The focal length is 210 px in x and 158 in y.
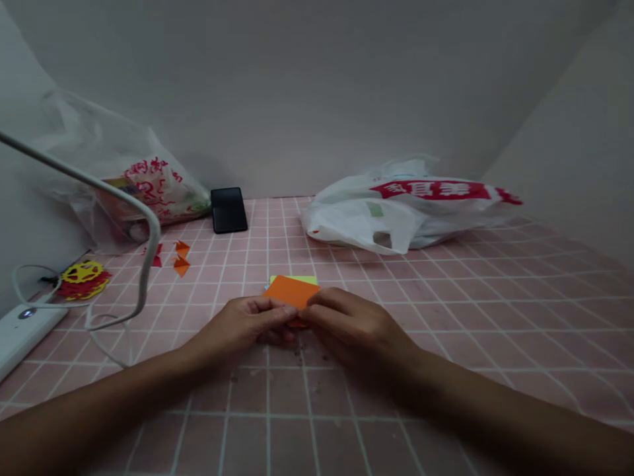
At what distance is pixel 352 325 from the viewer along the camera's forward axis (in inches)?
7.15

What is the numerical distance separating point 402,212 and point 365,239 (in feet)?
0.280

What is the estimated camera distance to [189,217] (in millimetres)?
434

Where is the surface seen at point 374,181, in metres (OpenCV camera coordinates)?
(0.111, -0.154, 0.480)

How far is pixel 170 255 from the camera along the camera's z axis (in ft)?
1.141

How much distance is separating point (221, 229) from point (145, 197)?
6.63 inches

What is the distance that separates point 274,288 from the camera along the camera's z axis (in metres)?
0.304

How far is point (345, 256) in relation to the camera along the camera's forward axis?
1.320ft

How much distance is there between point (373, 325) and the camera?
0.185 metres

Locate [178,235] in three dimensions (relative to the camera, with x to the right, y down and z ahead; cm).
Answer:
(-31.4, -0.9, 41.0)

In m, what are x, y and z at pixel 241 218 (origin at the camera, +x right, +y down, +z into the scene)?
(-0.171, -0.060, 0.449)

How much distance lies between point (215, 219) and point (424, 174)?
20.27 inches

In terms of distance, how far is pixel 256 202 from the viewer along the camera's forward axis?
55.8 cm

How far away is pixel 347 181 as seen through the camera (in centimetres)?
51.2

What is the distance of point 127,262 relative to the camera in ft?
1.063

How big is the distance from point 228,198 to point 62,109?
341mm

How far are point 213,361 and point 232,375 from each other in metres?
0.073

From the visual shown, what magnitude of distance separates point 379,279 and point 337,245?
0.110 m
